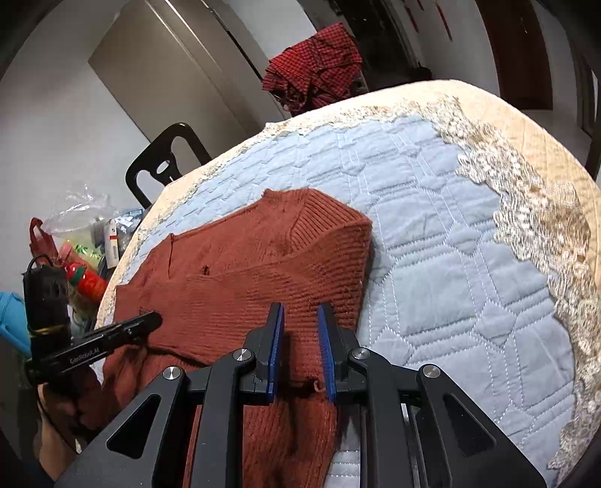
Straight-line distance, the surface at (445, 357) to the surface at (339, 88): 1027 millimeters.
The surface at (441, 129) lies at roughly 195 millimeters from the camera.
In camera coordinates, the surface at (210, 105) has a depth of 878 millimeters.
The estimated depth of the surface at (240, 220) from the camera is 247 millimeters.
